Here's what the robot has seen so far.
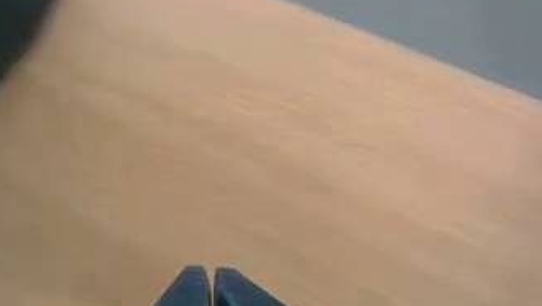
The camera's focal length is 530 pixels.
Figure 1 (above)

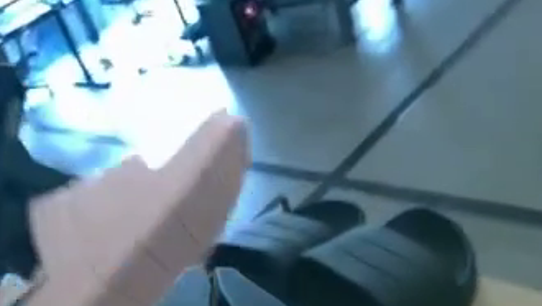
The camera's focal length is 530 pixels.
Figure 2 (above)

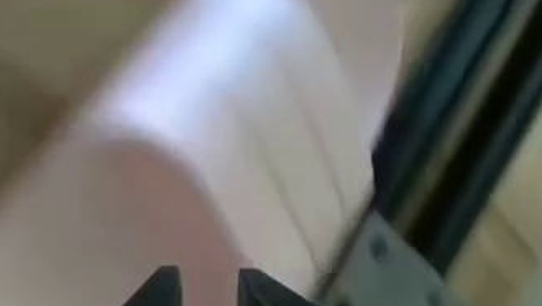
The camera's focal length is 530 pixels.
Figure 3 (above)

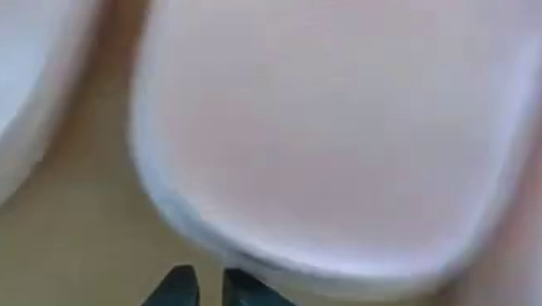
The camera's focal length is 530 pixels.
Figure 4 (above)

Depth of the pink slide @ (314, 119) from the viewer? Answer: ~106 millimeters
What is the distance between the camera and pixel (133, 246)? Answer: ~120 millimeters
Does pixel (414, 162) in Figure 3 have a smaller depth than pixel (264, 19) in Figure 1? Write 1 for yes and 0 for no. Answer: 0
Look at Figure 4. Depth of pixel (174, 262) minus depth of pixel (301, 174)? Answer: ~21 millimeters
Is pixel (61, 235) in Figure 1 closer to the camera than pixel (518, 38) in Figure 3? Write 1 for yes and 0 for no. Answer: 1
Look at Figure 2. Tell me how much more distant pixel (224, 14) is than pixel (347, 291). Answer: ~3753 millimeters
